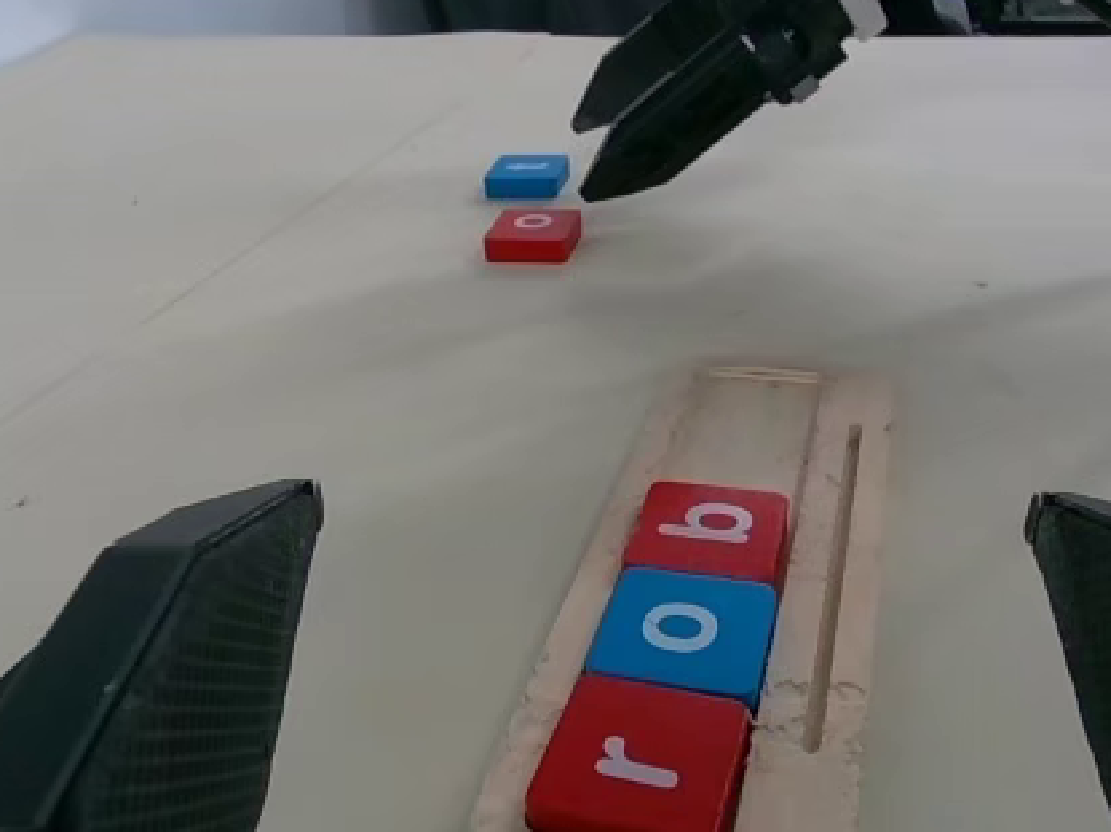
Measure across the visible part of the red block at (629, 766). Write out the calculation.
Real size ≈ 3.0 cm
Edge pixels: (547, 750), (738, 789)
Apparent size = √((738 - 547)² + (789 - 750)²) = 195 px
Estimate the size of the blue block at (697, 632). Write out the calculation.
Real size ≈ 3.0 cm
Edge pixels: (606, 611), (768, 649)
Apparent size = √((768 - 606)² + (649 - 611)²) = 166 px
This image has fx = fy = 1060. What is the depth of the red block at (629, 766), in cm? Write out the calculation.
Distance = focal length × real size / apparent size = 1060 × 3.0 / 195 = 16.3 cm
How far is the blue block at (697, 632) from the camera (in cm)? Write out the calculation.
Distance = focal length × real size / apparent size = 1060 × 3.0 / 166 = 19.2 cm
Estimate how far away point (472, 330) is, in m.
0.328
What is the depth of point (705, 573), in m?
0.203
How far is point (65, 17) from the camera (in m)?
0.821
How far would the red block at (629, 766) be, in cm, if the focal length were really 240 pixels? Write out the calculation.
Distance = focal length × real size / apparent size = 240 × 3.0 / 195 = 3.7 cm
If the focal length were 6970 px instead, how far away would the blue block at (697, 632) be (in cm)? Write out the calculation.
Distance = focal length × real size / apparent size = 6970 × 3.0 / 166 = 126.0 cm
